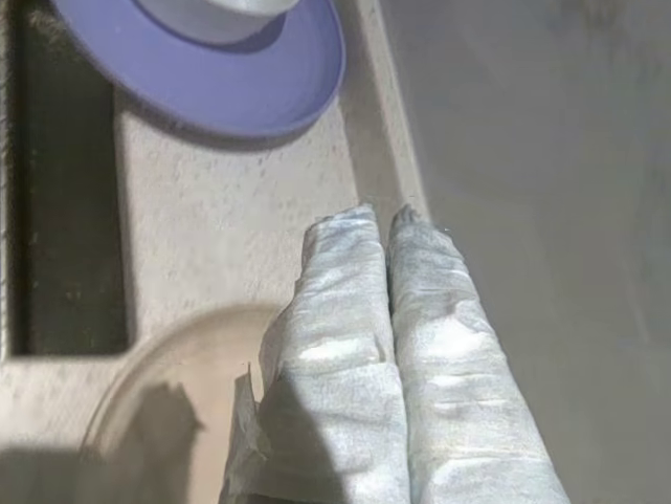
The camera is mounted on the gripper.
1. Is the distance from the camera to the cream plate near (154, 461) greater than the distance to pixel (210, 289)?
no
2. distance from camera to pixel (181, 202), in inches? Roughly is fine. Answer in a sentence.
The z-distance from the camera to pixel (181, 202) is 15 in.
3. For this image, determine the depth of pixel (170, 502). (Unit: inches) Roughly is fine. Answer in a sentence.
The camera is separated from pixel (170, 502) by 12 in.
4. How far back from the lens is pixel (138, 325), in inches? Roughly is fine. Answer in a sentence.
Pixel (138, 325) lies at roughly 13 in from the camera.
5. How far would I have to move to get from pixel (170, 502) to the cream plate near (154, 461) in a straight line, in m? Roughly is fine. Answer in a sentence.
Pixel (170, 502) and the cream plate near (154, 461) are 0.02 m apart.
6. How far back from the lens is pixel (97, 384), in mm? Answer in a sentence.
The z-distance from the camera to pixel (97, 384) is 307 mm.
